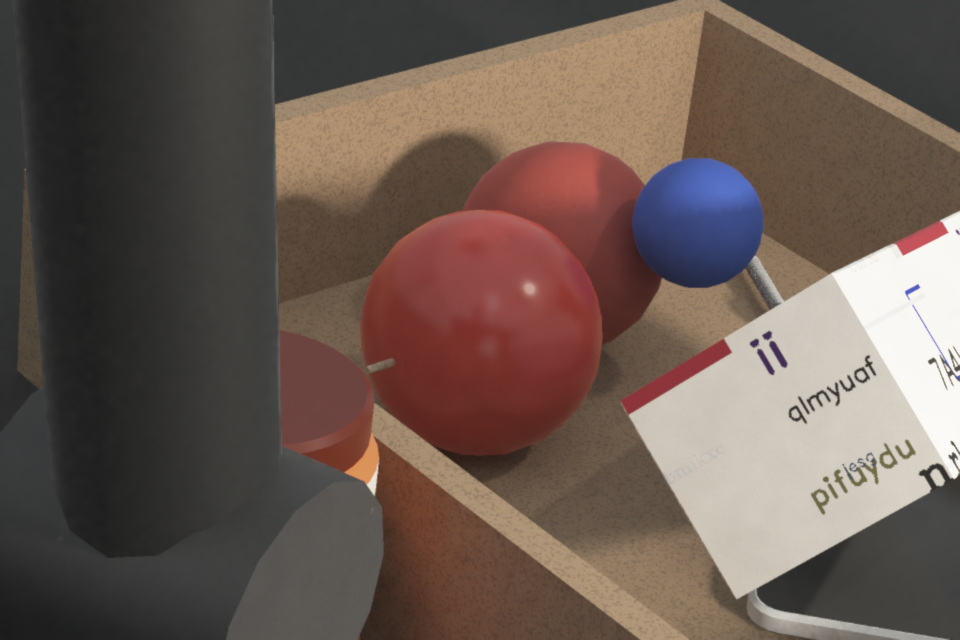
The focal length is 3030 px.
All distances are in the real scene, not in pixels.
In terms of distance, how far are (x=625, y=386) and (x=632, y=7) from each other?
322 millimetres

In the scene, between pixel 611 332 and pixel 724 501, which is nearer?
pixel 724 501

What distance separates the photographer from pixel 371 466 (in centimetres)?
81.7

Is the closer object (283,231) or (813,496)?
(813,496)

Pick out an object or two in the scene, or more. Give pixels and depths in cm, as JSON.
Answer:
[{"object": "box", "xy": [816, 411], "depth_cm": 83.5}]

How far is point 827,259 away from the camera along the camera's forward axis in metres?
1.110

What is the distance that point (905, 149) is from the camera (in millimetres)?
1066

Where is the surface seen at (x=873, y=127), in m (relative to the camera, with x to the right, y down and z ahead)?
(0.139, -0.068, 1.075)

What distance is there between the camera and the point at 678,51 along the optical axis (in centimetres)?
112.8

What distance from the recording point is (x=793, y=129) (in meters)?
1.107

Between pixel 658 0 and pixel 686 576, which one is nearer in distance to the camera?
pixel 686 576

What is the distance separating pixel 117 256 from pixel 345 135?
1.656 feet

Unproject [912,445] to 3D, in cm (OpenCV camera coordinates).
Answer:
(11.8, 3.4, 82.5)

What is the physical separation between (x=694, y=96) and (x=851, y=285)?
0.323 metres

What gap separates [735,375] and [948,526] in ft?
0.481

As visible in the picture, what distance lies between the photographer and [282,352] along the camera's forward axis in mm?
827

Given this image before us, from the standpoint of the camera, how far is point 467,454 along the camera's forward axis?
3.172ft

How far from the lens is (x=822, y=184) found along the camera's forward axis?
3.617ft
